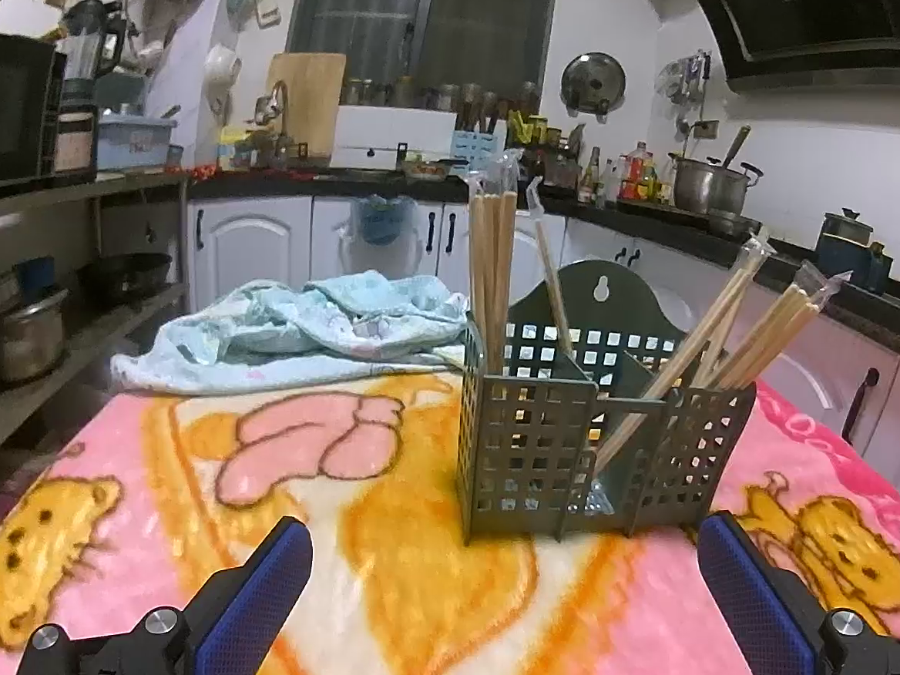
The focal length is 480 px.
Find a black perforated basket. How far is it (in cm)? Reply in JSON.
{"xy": [535, 424], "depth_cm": 25.1}
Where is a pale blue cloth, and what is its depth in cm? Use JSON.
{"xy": [354, 327], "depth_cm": 51.9}
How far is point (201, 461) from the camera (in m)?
0.299
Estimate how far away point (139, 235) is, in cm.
114.3
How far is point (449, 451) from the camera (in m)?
0.365
